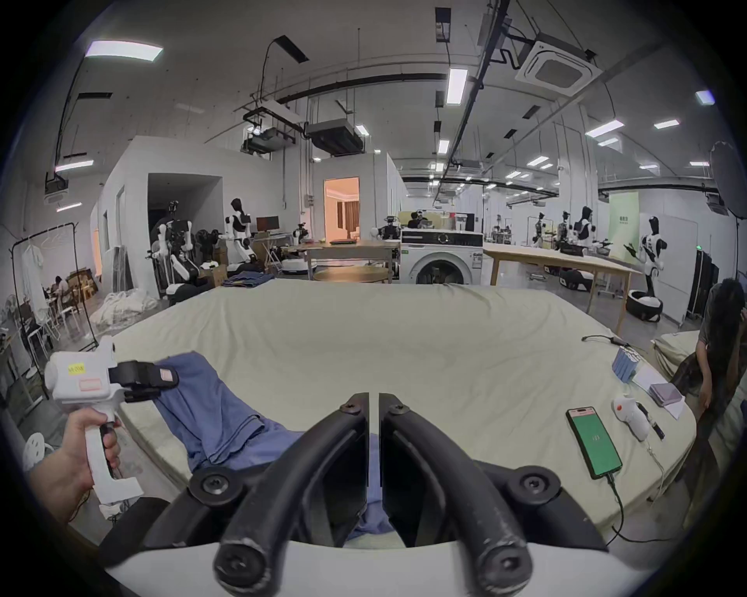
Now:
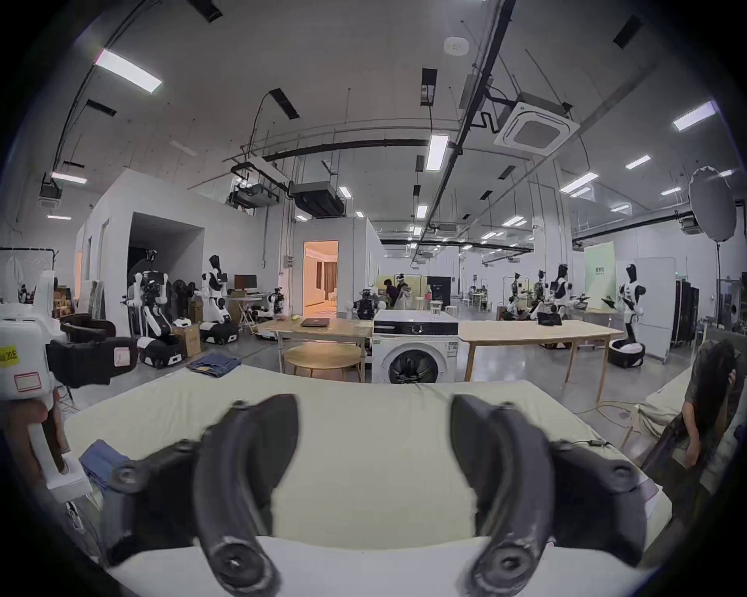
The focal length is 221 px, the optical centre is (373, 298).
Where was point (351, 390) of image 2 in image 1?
[382, 288]
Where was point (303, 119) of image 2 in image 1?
[312, 61]
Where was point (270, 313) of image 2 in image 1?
[295, 247]
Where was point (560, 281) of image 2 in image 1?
[584, 222]
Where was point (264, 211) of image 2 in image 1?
[280, 154]
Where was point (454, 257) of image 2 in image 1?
[478, 198]
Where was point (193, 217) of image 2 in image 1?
[209, 168]
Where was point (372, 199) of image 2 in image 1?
[392, 137]
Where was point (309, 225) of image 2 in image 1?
[328, 163]
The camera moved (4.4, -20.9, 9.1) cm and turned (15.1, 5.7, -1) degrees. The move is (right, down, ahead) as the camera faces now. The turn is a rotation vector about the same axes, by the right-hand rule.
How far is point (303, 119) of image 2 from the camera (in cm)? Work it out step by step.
Match in image 1: (312, 61)
Lens distortion: too large to triangulate
Depth: about 409.3 cm
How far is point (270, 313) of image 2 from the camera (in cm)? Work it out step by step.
Match in image 1: (295, 247)
Lens distortion: too large to triangulate
Depth: about 370.4 cm
